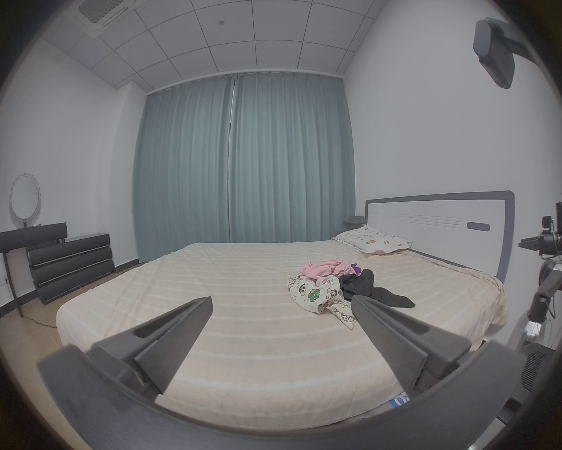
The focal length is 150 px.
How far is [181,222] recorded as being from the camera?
186.6cm

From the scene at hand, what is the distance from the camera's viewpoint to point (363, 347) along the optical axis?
29.0cm

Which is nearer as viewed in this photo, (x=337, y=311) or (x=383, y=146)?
(x=337, y=311)

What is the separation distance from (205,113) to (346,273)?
249.7cm

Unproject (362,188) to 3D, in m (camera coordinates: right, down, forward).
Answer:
(1.040, -0.453, 1.745)

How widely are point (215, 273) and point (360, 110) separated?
2.37m

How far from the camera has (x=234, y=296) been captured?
1.872 ft

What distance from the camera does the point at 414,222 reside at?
0.95 meters

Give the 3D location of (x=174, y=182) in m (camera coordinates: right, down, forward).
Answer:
(-1.448, -0.577, 1.802)

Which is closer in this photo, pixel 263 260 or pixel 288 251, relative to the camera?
pixel 263 260

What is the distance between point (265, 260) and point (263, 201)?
40.66 inches

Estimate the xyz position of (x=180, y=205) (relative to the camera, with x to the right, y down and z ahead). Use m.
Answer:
(-1.350, -0.263, 1.841)

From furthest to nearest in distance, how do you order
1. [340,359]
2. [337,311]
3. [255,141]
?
[255,141]
[337,311]
[340,359]

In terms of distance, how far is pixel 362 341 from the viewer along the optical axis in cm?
31.3

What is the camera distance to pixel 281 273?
0.82 meters

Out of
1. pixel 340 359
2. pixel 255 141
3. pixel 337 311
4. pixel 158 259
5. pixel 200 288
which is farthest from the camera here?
pixel 255 141

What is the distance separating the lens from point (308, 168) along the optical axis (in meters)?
1.89

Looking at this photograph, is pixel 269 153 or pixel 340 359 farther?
pixel 269 153

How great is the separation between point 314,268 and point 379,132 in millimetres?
1607

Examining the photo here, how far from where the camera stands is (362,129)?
62.40 inches

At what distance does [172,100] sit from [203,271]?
2.69 meters

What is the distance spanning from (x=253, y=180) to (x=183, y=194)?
0.98 metres

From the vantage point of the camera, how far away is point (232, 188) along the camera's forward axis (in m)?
1.86
